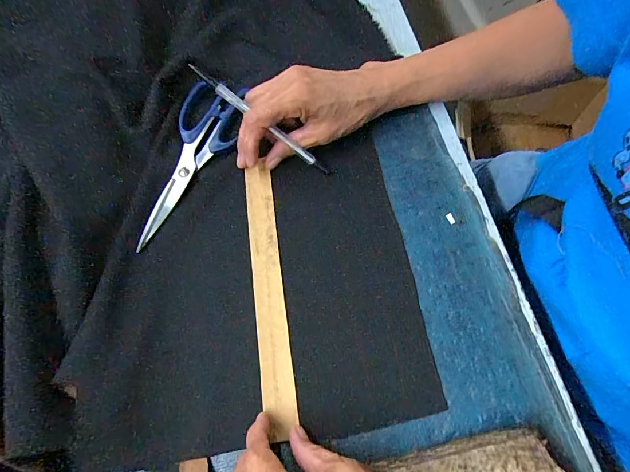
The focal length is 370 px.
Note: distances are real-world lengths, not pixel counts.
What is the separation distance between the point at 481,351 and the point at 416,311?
5.5 cm

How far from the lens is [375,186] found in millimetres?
336

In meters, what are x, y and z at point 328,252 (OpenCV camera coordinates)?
(0.012, 0.015, 0.323)

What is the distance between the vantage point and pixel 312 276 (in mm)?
316

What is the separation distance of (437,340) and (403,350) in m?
0.027

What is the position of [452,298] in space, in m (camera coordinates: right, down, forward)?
(0.110, 0.050, 0.293)

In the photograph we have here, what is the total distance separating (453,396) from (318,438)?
10.3cm

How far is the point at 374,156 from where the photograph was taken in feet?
1.133

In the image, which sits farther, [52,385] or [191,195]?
[191,195]

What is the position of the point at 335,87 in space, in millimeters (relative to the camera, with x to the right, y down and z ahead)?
(18, -124, 307)

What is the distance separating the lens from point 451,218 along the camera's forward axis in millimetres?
316

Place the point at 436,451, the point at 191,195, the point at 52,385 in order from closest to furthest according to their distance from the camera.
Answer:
the point at 436,451, the point at 52,385, the point at 191,195

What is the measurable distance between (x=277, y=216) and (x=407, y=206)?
117 mm

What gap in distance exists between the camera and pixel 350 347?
0.955 ft

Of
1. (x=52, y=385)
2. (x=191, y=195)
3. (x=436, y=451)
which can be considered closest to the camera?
(x=436, y=451)

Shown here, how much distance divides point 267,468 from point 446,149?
290mm

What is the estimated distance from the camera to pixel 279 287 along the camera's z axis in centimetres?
30.9

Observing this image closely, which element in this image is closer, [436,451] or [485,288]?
[436,451]

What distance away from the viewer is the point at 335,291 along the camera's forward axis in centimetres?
31.1

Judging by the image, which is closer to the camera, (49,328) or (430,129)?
(49,328)

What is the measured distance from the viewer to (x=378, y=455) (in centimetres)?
25.7

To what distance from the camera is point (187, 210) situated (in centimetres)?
34.4
